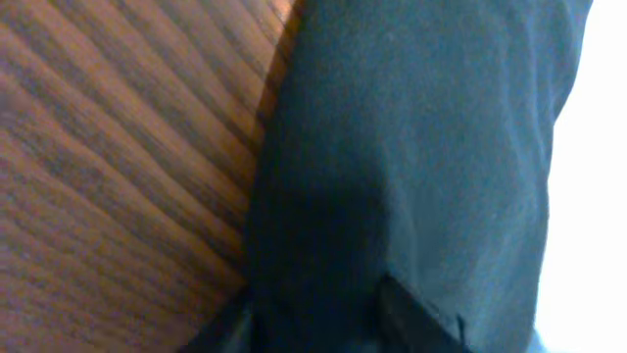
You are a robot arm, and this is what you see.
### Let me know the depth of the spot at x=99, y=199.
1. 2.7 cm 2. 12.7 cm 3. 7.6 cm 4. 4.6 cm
3

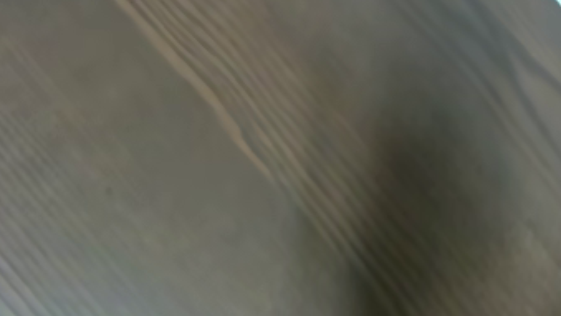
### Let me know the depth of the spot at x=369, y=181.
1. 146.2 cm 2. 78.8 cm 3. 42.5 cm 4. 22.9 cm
3

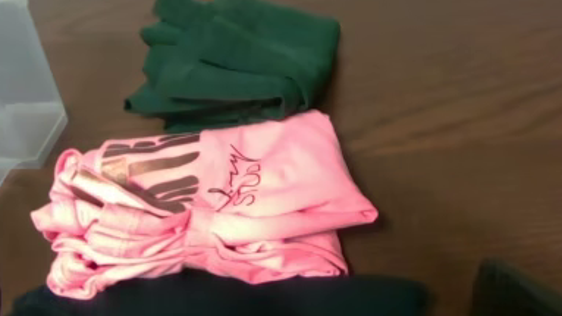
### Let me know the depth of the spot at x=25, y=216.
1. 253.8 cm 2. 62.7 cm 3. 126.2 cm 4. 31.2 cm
4

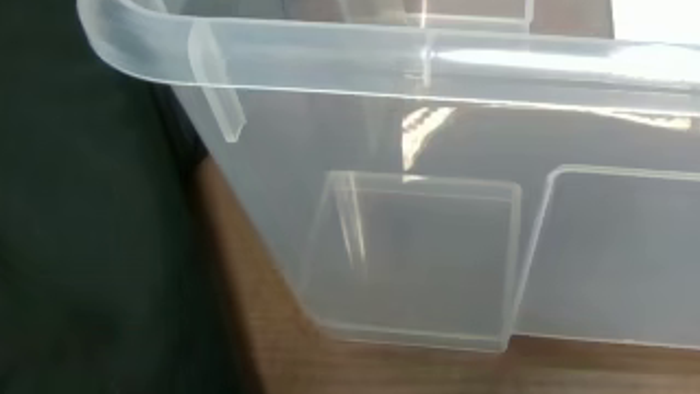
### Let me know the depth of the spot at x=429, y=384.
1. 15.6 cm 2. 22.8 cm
2

